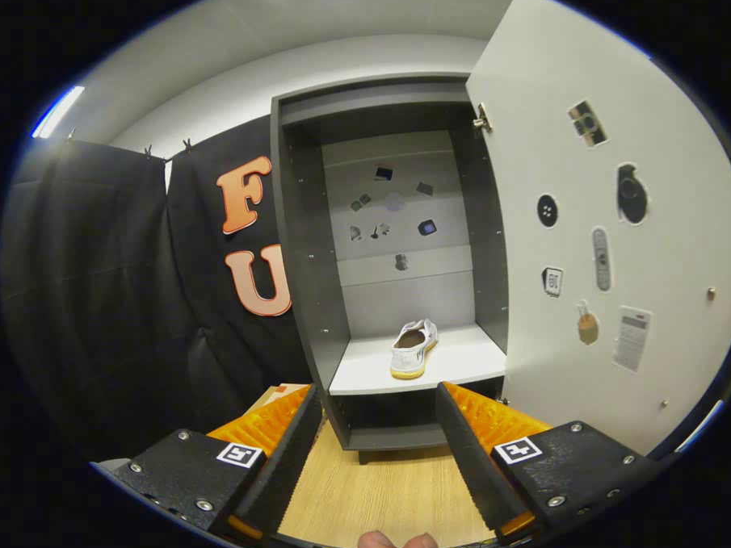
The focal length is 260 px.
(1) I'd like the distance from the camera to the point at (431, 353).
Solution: The point at (431, 353) is at a depth of 20.7 inches.
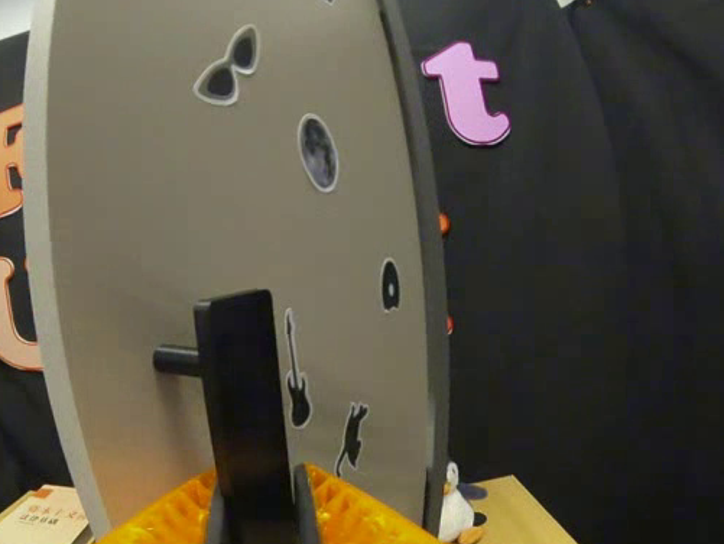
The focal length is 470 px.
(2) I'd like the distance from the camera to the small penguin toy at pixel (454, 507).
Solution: The small penguin toy at pixel (454, 507) is at a depth of 25.7 inches.
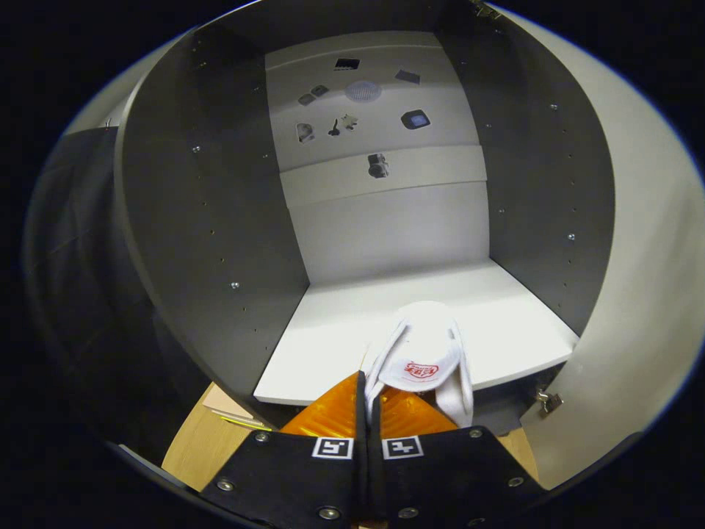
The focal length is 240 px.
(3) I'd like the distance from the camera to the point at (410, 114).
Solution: The point at (410, 114) is at a depth of 12.3 inches.
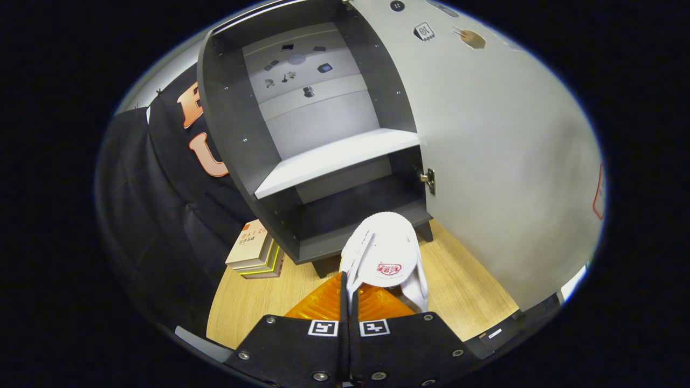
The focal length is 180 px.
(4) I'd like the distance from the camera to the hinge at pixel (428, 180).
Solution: The hinge at pixel (428, 180) is at a depth of 13.5 inches.
